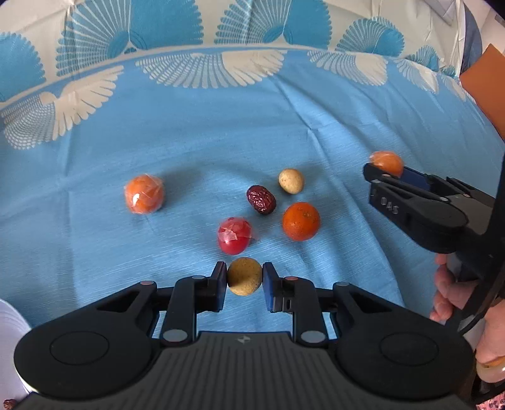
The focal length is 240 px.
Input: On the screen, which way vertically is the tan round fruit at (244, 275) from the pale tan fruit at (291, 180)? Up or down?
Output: down
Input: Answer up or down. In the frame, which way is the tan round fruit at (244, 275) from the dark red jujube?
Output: down
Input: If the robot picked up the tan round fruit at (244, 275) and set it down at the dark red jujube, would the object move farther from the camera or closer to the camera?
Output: farther
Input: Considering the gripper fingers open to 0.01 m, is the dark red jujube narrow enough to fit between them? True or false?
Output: False.
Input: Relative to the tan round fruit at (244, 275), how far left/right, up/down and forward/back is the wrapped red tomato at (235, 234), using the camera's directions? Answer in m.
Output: left by 0.008 / up by 0.019 / forward by 0.057
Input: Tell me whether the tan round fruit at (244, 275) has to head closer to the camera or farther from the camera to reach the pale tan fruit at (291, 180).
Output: farther
